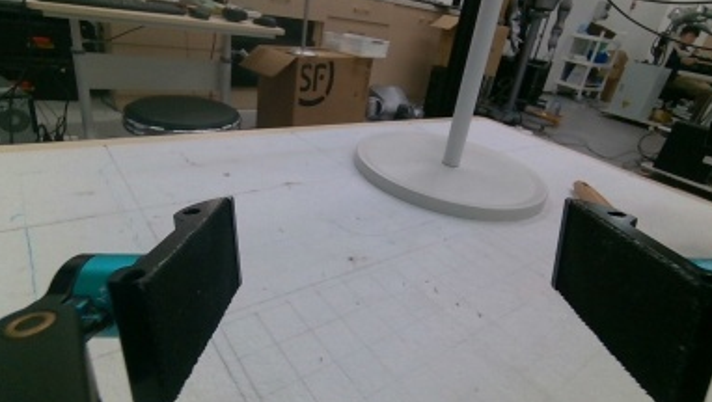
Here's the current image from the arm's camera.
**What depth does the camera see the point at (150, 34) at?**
about 206.5 cm

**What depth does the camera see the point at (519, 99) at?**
about 355.8 cm

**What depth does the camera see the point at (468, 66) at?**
about 39.8 cm

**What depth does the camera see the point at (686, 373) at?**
about 6.5 cm

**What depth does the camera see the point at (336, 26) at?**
about 281.5 cm

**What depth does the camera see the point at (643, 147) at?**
about 338.5 cm

